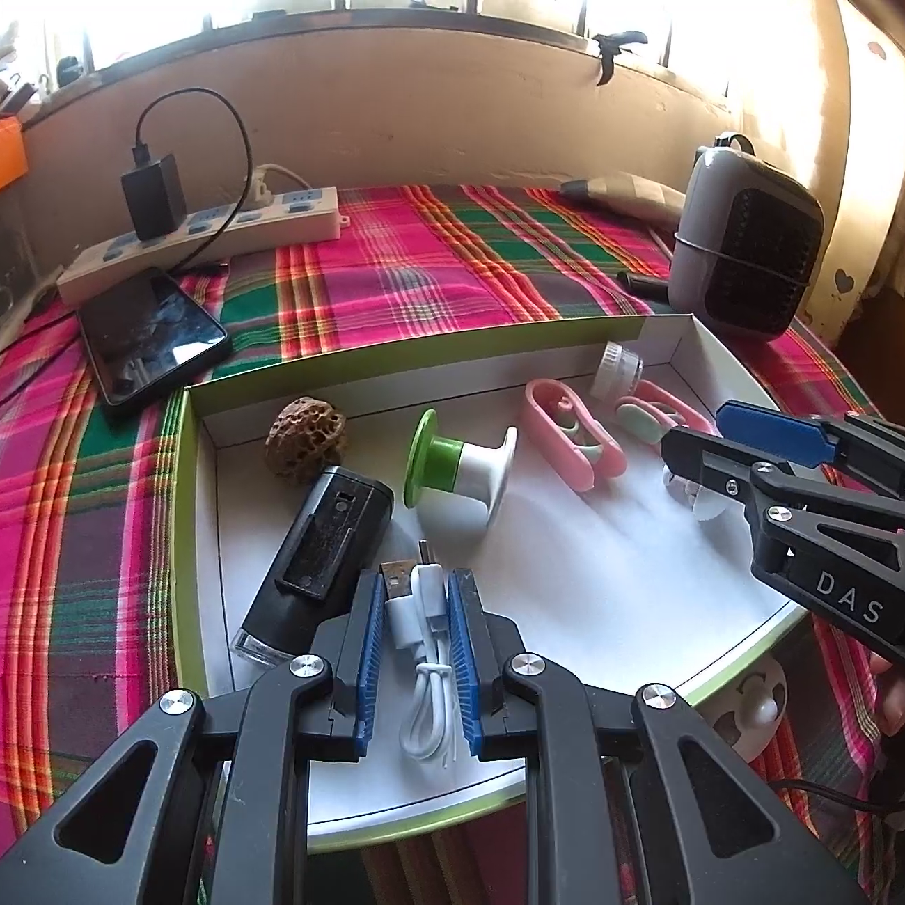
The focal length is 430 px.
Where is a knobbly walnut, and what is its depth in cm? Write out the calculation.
Location: (303, 439)
Edge pixels: (291, 481), (324, 401)
Size in pixels = √((324 − 291)² + (481 − 401)²) = 87 px
Physical size ≈ 2.9 cm
Distance = focal length × physical size ÷ size in pixels = 430 × 2.9 ÷ 87 = 14.3 cm
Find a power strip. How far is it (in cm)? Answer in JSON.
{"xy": [200, 232], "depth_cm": 26.3}
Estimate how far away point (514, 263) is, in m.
0.272
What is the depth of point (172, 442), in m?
0.168
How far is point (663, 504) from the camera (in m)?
0.153
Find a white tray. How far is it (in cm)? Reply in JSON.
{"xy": [624, 592], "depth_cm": 13.2}
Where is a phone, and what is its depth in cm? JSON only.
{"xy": [150, 342], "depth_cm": 20.0}
